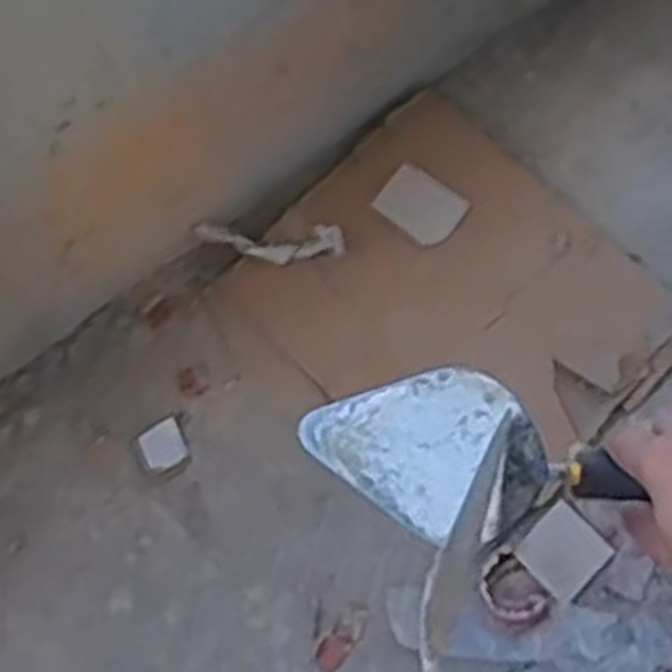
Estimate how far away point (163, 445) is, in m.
1.563
